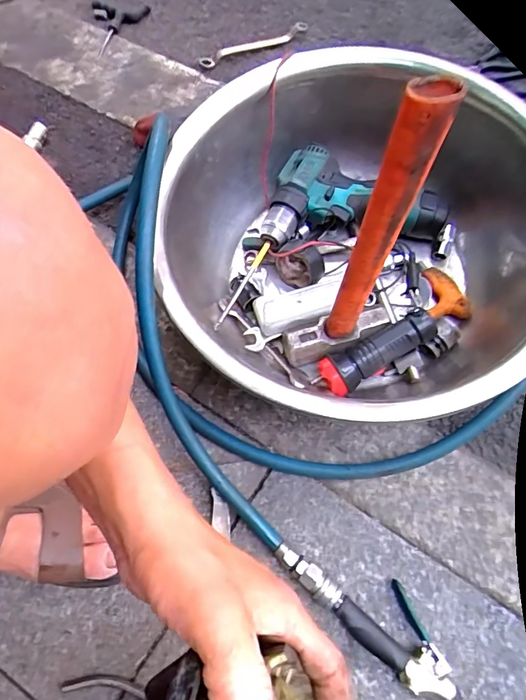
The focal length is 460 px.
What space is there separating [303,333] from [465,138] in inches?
10.98

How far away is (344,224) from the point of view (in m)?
0.575

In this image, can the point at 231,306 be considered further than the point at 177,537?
Yes

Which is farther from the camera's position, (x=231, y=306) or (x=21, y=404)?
(x=231, y=306)

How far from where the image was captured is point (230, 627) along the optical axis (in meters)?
0.194

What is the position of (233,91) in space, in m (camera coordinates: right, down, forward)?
(-0.032, -0.282, 0.502)

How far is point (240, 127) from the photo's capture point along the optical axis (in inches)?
21.38

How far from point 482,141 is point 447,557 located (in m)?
0.444

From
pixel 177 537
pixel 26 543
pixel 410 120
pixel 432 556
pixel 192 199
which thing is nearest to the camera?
pixel 177 537

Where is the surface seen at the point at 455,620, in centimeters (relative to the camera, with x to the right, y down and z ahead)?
(18.1, 25.5, 43.4)

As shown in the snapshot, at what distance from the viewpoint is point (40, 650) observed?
422mm

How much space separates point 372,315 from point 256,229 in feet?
0.647

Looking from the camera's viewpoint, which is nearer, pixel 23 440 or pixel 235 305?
pixel 23 440

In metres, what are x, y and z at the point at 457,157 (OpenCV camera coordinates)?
(0.226, -0.224, 0.537)

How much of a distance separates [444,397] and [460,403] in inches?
0.49

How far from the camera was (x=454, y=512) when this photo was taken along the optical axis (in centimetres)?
47.3

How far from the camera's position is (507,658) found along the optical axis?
42.3 centimetres

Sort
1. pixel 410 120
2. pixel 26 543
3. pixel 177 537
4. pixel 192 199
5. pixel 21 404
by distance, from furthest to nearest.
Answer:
pixel 192 199 → pixel 26 543 → pixel 410 120 → pixel 177 537 → pixel 21 404

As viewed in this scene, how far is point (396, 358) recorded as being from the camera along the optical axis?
19.70 inches

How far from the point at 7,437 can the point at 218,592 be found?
14.6cm

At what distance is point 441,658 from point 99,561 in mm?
318

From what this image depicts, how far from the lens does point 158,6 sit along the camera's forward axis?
2.609ft

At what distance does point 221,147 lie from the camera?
1.774 feet
